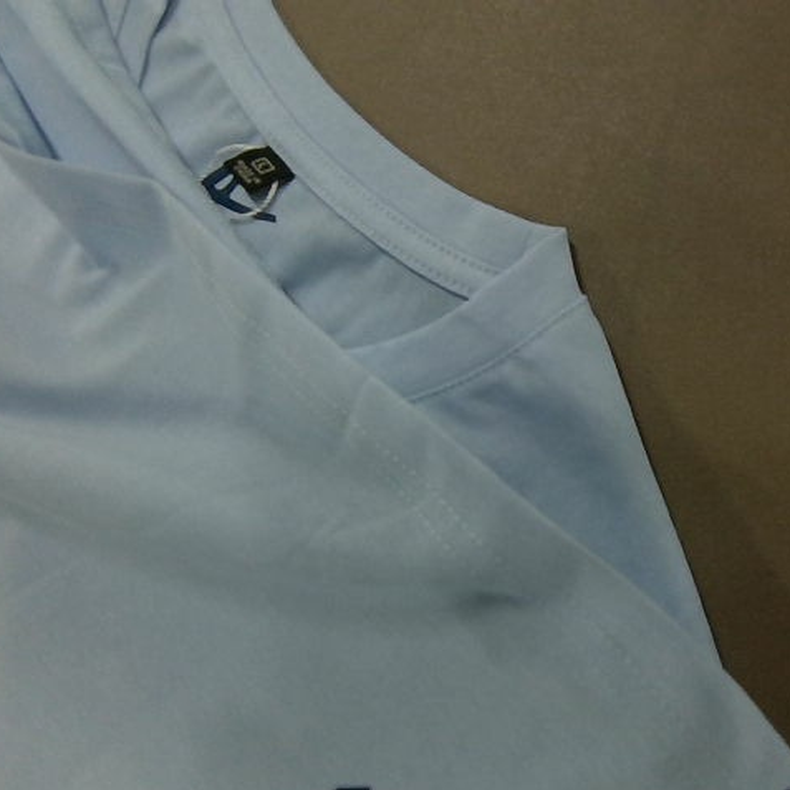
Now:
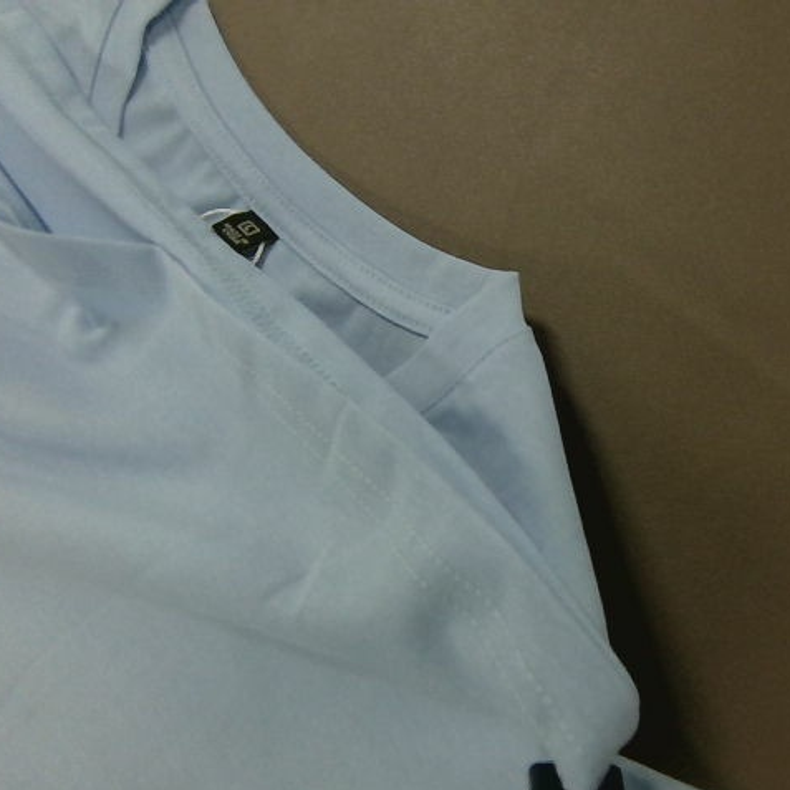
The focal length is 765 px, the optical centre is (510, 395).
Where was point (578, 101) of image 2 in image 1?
out of view
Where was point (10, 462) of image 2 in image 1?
[80, 401]
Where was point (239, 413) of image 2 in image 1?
[335, 344]
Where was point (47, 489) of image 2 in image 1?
[118, 429]
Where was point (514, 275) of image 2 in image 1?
moved
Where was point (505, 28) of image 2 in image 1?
out of view
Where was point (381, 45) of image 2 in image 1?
out of view
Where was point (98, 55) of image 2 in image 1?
out of view
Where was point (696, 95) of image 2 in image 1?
out of view
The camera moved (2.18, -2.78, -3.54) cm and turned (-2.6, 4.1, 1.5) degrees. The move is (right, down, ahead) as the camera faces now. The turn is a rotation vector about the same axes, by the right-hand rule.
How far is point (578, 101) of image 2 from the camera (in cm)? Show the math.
In image 1: out of view, so can't triangulate
Depth ~ 22.3 cm
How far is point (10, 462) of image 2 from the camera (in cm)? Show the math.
In image 1: (80, 401)
Lens distortion: small
With the camera's turn undone = (80, 401) rotated by (2.6, -4.1, -1.5) degrees = (5, 378)
Parallax in y = 378 - 462 = -84 px
Pixels from centre = 378 - 395 = -17 px
Depth = (focal length * move down - pixels from centre * move ahead) / parallax = (765 * (-2.78) - (-17) * (-3.54)) / (-84) = (-2126.7 - 60.18) / (-84) = -2186.88 / (-84) = 26.0 cm
